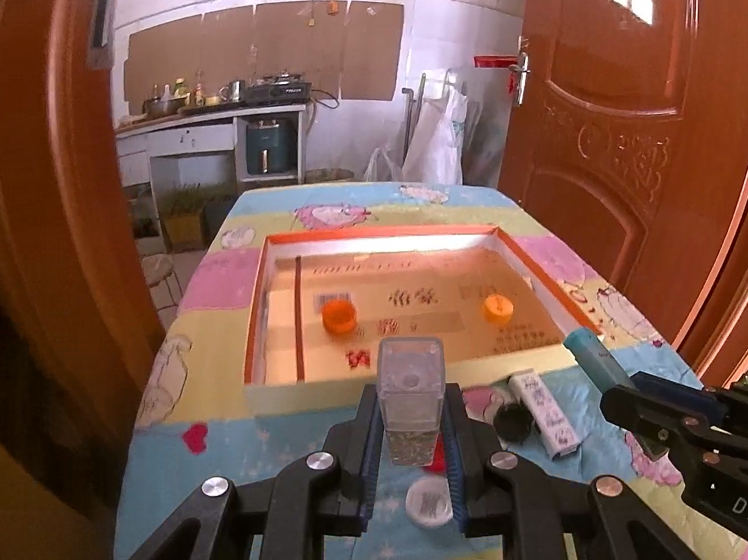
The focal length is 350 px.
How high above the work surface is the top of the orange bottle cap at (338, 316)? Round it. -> 0.02 meters
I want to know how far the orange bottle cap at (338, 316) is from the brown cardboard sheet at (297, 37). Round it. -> 2.05 meters
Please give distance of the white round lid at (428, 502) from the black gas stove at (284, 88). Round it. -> 1.66 meters
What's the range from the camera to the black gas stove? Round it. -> 1.28 meters
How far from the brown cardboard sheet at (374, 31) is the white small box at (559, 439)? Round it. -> 2.19 meters
